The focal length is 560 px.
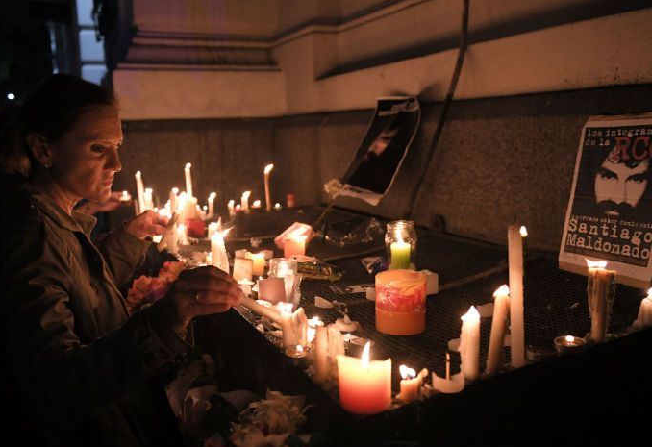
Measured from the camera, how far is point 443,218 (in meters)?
4.33

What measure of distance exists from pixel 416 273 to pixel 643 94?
1.62 m

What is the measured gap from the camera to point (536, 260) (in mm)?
3373

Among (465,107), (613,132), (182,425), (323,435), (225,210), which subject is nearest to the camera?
(323,435)

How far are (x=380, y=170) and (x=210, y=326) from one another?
2.02 metres

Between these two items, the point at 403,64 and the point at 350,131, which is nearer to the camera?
the point at 403,64

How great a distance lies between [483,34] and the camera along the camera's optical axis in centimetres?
413

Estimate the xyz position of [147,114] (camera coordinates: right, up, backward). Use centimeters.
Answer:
(-202, 123, -630)

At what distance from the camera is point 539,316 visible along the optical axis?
8.14 ft

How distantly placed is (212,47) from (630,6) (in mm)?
4782

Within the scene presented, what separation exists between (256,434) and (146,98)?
5281 mm

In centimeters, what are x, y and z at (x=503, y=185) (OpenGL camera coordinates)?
(120, 26, -377)

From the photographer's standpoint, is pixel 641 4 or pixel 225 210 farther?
pixel 225 210

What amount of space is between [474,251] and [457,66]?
1.27 metres

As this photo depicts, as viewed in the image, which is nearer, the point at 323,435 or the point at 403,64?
the point at 323,435

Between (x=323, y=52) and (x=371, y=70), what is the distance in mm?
1171

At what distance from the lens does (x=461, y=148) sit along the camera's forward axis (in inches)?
161

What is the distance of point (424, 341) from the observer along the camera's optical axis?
226cm

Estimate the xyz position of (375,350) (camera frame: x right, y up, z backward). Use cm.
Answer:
(19, -50, -218)

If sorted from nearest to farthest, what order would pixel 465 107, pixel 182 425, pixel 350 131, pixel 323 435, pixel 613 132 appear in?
pixel 323 435 < pixel 182 425 < pixel 613 132 < pixel 465 107 < pixel 350 131

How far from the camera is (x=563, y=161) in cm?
333

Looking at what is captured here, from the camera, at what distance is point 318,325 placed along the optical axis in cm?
214

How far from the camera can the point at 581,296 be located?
8.86 ft
